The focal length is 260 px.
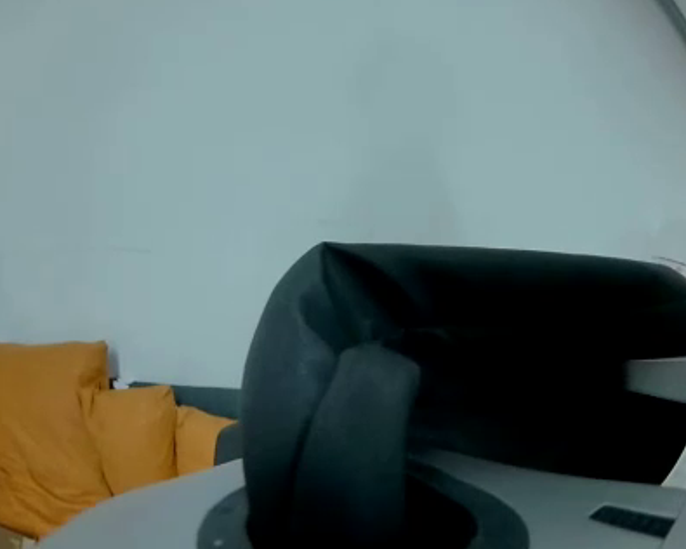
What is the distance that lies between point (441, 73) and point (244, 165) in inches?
17.26

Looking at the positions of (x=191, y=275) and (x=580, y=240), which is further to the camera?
(x=580, y=240)

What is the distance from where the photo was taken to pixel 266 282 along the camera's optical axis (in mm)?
488

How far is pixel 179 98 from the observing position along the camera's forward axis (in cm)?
39.5

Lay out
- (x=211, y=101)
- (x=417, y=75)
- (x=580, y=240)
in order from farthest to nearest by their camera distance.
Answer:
(x=580, y=240) → (x=417, y=75) → (x=211, y=101)

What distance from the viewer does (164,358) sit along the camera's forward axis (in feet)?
1.561

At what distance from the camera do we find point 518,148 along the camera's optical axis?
524 millimetres

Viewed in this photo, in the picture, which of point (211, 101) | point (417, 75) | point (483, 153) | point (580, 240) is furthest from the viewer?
point (580, 240)

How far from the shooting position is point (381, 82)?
454 millimetres

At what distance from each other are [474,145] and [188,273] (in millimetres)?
634

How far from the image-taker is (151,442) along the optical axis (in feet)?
1.136

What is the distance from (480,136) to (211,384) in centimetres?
79.1

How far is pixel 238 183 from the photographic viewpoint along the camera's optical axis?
44.7 cm

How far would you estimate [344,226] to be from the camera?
49.5cm

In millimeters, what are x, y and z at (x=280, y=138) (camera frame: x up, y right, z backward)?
(245, -110, -445)

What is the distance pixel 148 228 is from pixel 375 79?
1.669 ft

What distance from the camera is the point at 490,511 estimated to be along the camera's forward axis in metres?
0.044

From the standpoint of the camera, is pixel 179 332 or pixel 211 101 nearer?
pixel 211 101

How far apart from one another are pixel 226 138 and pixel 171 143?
10.4 centimetres

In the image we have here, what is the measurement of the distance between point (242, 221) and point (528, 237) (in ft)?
2.109

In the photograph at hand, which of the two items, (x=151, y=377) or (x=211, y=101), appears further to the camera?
(x=151, y=377)

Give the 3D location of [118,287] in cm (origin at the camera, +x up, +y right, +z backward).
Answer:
(-1.3, -44.9, -43.5)

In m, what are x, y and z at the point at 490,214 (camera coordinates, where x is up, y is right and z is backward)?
(0.140, 0.326, -0.541)
